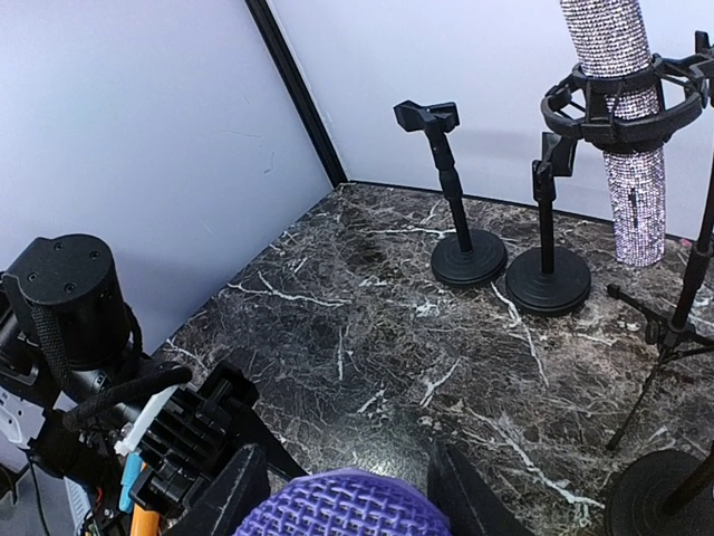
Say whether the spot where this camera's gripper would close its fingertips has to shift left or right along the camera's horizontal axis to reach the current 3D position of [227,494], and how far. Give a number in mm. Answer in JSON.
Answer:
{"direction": "left", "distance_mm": 25}

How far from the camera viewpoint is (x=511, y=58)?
43.6 cm

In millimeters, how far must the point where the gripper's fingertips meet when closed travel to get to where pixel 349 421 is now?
333

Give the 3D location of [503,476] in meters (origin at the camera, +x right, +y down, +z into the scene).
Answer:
(0.144, 0.189, 0.295)

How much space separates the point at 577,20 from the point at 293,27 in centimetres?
67.5

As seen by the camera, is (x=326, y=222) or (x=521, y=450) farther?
(x=326, y=222)

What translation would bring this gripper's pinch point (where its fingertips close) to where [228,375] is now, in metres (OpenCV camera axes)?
(-0.070, 0.010, 0.117)

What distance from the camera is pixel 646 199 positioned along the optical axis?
0.560 feet

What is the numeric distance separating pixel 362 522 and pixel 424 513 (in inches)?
0.63

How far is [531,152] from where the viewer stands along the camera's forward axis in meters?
0.517

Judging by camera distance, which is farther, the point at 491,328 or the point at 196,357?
the point at 196,357

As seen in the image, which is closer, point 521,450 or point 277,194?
point 521,450

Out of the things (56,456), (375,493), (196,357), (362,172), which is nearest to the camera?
(375,493)

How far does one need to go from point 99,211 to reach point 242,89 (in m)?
0.368

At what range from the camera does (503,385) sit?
0.365 m

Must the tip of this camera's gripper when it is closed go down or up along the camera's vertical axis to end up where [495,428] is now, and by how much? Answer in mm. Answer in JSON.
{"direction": "down", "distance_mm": 104}

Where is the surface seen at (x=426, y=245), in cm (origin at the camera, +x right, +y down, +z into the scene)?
(12.4, -3.7, 58.5)

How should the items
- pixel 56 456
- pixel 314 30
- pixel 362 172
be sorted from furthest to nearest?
pixel 362 172
pixel 314 30
pixel 56 456

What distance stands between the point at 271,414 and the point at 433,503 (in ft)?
1.381

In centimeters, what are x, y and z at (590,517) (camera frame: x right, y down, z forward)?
(20.7, 21.1, 23.1)

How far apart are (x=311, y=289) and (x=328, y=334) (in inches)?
4.33

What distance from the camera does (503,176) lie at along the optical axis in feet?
1.922

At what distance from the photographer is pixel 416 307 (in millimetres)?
498

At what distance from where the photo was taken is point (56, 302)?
0.150 metres

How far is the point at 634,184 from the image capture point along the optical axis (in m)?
0.170

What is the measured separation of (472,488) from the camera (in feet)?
0.225

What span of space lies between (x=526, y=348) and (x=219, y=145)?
63.9cm
